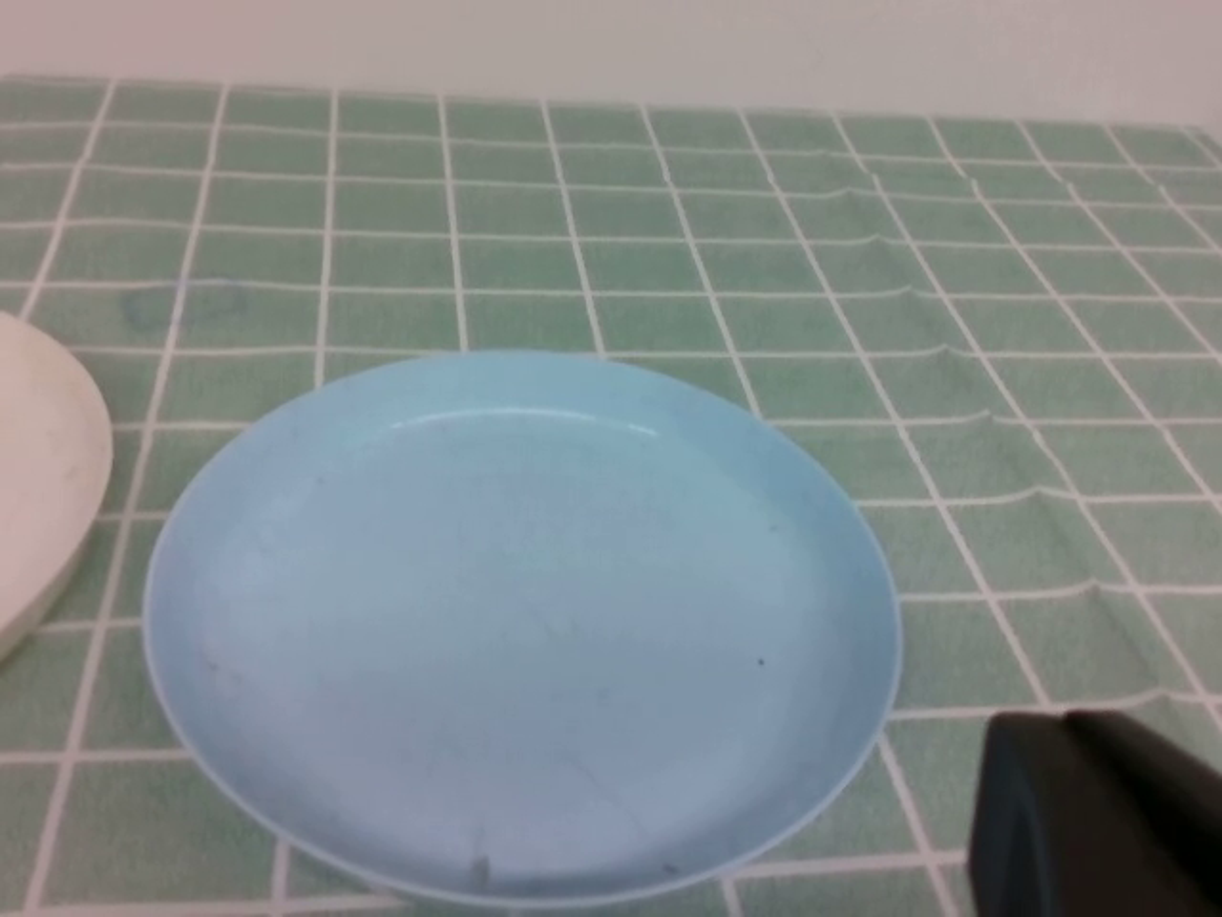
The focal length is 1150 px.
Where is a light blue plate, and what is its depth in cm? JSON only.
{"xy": [516, 629], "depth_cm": 30.1}
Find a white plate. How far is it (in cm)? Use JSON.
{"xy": [58, 453], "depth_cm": 32.2}
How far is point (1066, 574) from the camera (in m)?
0.35
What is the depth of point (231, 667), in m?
0.28
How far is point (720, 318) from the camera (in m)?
0.42
